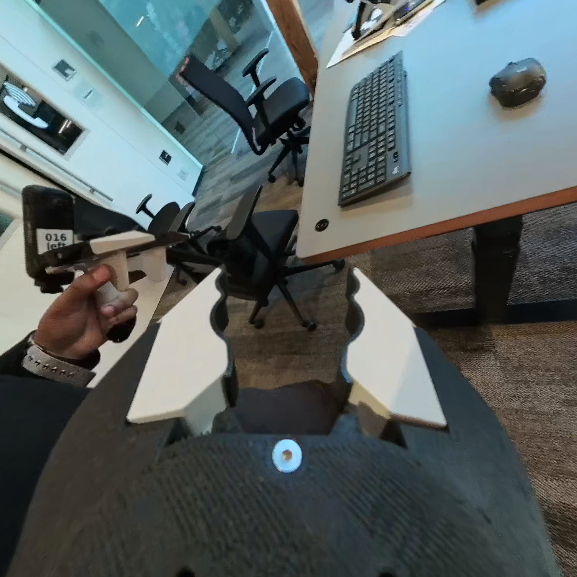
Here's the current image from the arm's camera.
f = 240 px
Compute the depth of point (564, 38) in camera coordinates. In cm, please. A rough figure will do. Say it as you would aloud.
Answer:
Forty-two centimetres.
How much farther from the viewer is point (103, 80) than point (166, 246)? In cm, please. A rough figure will do. Say it as you would aloud.
Answer:
Two hundred twenty centimetres.
Need to know if point (499, 207) is further from the camera than point (49, 175).
Answer:
No.
Give me the range from the camera to point (255, 266). In cm, please. A rough figure will do. Say it as you would aloud.
Answer:
One hundred nine centimetres.
Find the real distance, not the image one, between point (564, 38) and point (255, 266). In cm, please. A rough figure will do. Say it as you would aloud.
Answer:
Ninety-eight centimetres.
Guess how far point (399, 73) is from the lens. In cm, please. A rough figure will do. Say it as you would aloud.
Answer:
Fifty-seven centimetres.
